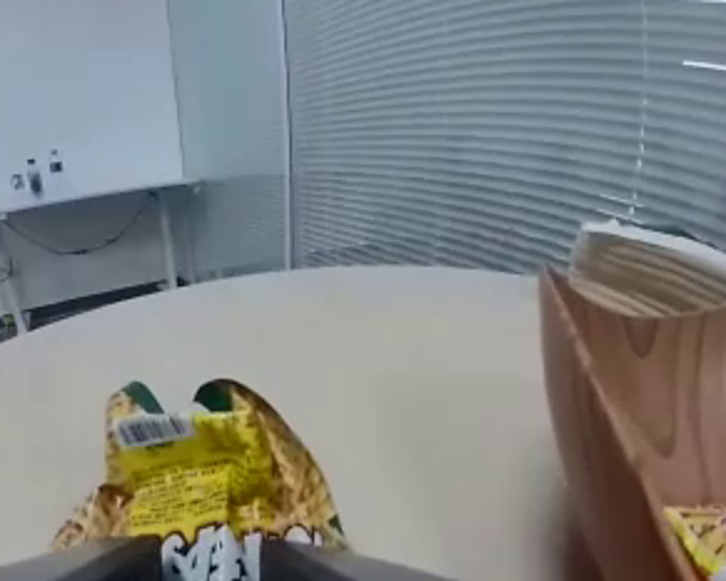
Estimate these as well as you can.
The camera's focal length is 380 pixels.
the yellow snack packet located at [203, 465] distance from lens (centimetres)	11
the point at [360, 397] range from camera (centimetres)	21
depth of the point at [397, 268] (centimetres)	48
